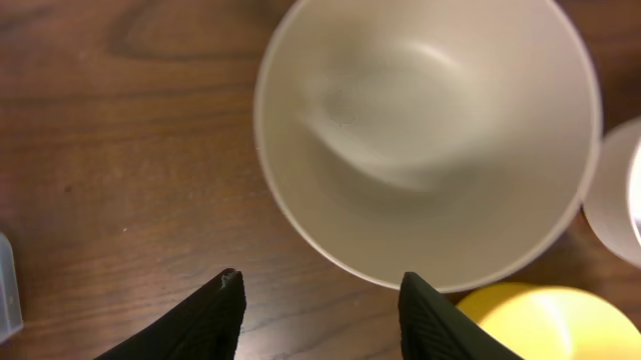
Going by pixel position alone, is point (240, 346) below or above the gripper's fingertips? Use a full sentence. In the photo, point (240, 346) is below the gripper's fingertips.
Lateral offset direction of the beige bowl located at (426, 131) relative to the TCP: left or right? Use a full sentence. With the gripper as reference, the beige bowl located at (426, 131) sits to the right.
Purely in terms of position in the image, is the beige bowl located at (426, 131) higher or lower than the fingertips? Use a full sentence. In the image, the beige bowl located at (426, 131) appears higher than the fingertips.
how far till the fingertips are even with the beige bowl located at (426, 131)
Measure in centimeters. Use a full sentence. Moving straight along its axis, the tool tip reaches the level of the beige bowl located at (426, 131) after 14.5 centimeters.
